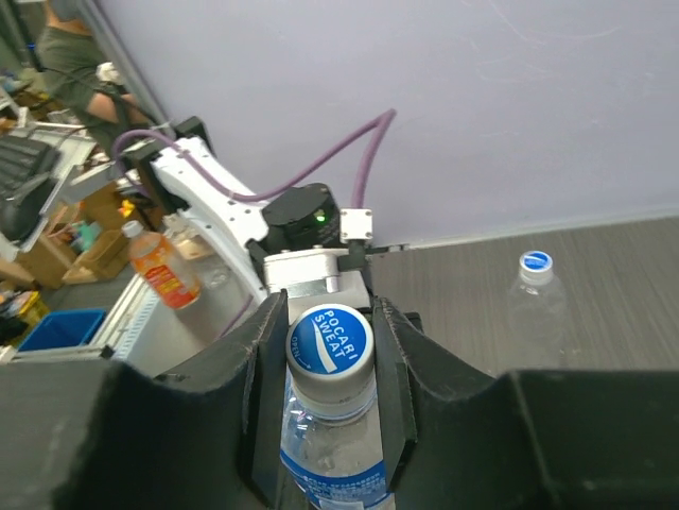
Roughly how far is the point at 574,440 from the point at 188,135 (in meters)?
0.522

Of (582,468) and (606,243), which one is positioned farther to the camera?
(606,243)

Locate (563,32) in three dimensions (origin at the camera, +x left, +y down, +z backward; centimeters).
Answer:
(-31.3, -31.2, -57.8)

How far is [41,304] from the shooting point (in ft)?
7.613

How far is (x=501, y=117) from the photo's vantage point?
0.675 meters

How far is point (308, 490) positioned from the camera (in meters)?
0.176

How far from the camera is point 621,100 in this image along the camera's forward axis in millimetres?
628

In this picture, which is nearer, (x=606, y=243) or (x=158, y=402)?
(x=158, y=402)

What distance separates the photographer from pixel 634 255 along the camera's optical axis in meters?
0.643

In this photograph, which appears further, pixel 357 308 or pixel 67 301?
pixel 67 301

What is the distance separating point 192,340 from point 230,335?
76.1 centimetres

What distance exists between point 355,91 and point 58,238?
106.36 inches

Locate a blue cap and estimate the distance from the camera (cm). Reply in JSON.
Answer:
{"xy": [536, 261], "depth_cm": 42.6}

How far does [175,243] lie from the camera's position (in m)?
0.860

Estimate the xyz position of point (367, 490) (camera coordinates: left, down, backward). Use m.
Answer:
(-0.011, 0.098, -0.171)

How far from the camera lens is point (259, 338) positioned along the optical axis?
0.099 metres

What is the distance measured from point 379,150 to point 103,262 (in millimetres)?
2420

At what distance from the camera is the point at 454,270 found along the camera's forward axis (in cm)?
73.5
